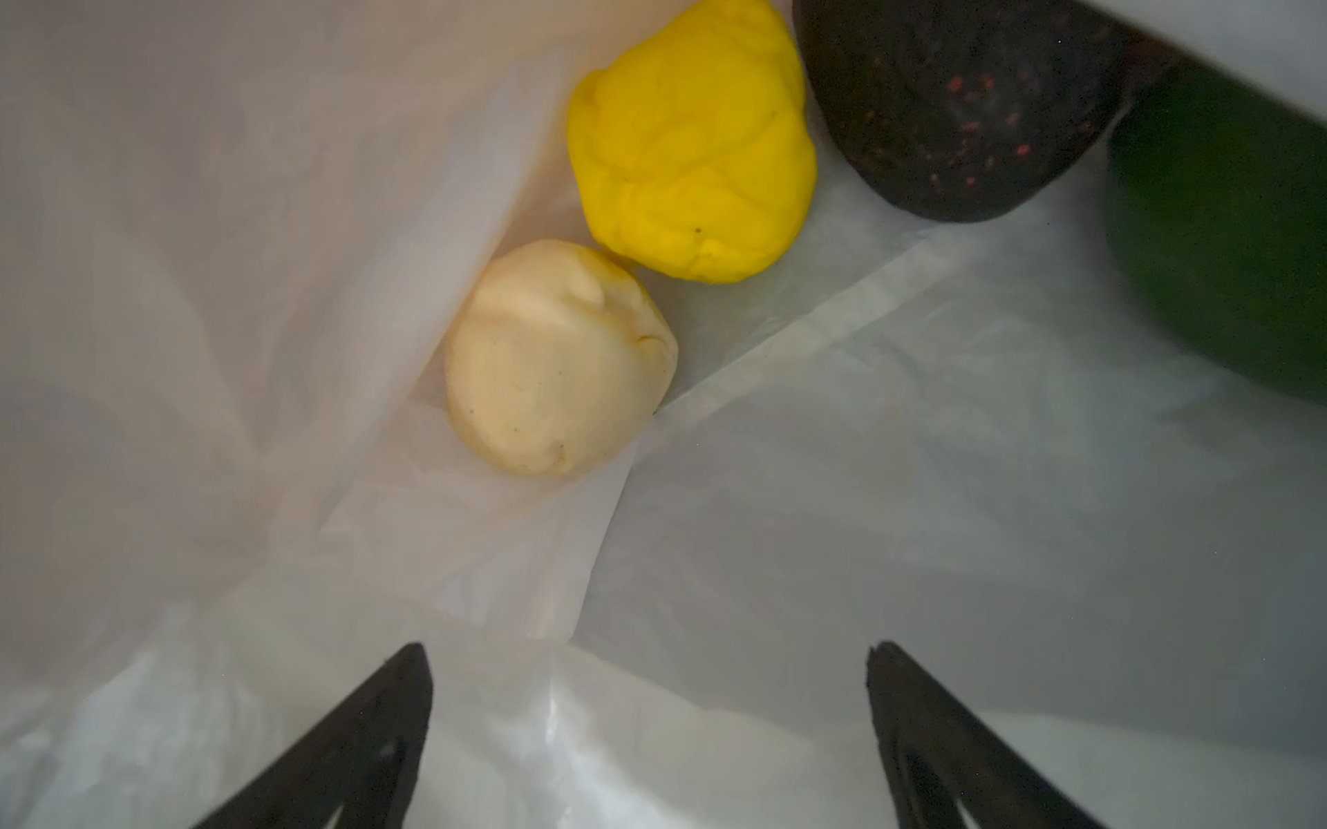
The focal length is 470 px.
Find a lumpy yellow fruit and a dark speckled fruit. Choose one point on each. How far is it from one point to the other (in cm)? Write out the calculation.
Lumpy yellow fruit: at (688, 142), depth ~ 11.5 cm
Dark speckled fruit: at (965, 93), depth ~ 10.4 cm
Difference across the image ~ 6.1 cm
Depth difference = 11.5 - 10.4 = 1.1 cm
Total distance = sqrt(difference across the image**2 + depth difference**2) = sqrt(6.1**2 + 1.1**2) = 6.2 cm
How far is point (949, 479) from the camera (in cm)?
14.4
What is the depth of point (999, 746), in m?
0.067
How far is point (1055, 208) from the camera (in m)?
0.136
